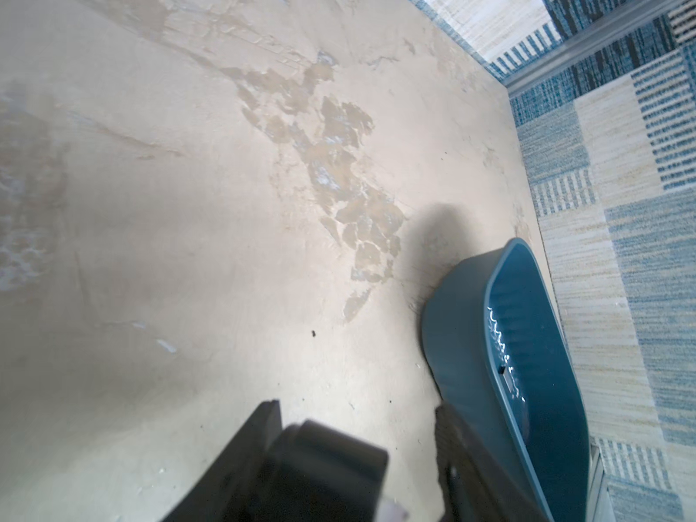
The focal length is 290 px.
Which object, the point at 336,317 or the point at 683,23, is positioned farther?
the point at 683,23

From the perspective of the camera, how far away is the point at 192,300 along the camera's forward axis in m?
0.146

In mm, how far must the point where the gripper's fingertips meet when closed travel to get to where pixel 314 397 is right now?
93

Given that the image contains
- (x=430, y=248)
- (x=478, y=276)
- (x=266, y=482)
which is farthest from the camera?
(x=430, y=248)

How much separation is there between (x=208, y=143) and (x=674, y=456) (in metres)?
0.825

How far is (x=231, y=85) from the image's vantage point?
179 mm

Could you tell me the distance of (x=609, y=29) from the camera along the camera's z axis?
508mm

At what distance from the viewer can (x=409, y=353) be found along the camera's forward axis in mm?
246

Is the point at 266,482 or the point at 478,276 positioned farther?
the point at 478,276

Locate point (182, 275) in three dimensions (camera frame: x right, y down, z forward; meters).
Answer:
(-0.080, 0.006, 0.145)

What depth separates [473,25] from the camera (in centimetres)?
47.3

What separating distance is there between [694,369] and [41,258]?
2.627 feet

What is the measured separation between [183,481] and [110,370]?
0.181 feet

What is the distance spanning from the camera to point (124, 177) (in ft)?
0.447

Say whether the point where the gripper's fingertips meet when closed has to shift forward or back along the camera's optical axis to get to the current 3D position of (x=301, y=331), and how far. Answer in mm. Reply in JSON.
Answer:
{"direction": "forward", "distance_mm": 86}

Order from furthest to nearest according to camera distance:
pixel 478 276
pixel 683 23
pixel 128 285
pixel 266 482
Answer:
pixel 683 23
pixel 478 276
pixel 128 285
pixel 266 482

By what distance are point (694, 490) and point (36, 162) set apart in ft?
2.944

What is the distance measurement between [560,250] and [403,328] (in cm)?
54.3

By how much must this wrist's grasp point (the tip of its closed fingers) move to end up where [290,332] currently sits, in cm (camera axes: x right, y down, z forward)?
(-3.6, -0.9, 8.1)

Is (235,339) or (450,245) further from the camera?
(450,245)

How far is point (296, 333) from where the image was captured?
17.9 cm

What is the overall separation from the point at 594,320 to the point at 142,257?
0.736m

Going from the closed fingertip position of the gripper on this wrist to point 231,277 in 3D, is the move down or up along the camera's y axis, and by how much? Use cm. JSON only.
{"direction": "up", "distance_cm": 4.0}

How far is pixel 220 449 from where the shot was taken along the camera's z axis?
0.472ft

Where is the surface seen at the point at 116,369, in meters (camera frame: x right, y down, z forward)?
(-0.094, 0.041, 0.124)

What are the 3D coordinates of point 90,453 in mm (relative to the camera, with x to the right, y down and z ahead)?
(-97, 68, 115)

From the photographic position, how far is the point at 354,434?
0.196 meters
